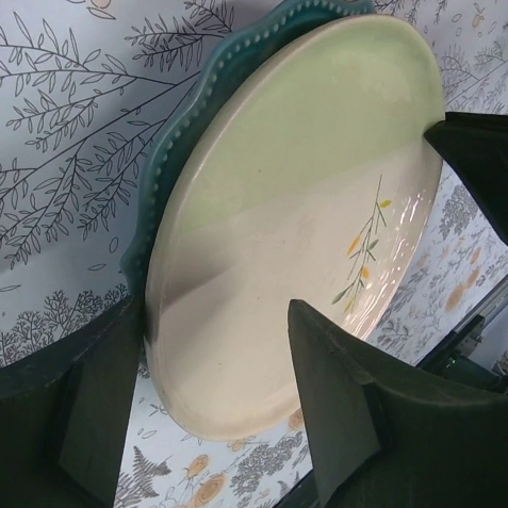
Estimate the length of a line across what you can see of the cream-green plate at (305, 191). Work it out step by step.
Actual size ≈ 19.5 cm
Edges: (188, 431), (394, 19)
Apparent size = √((394 - 188)² + (431 - 19)²) = 461 px
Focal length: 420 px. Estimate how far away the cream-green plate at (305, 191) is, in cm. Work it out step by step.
Depth = focal length · actual size / apparent size = 420 · 19.5 / 461 = 17.8 cm
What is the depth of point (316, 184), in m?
0.19
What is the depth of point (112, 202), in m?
0.18
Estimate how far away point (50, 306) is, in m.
0.18
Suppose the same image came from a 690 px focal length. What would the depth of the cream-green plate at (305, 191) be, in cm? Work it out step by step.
Depth = focal length · actual size / apparent size = 690 · 19.5 / 461 = 29.2 cm
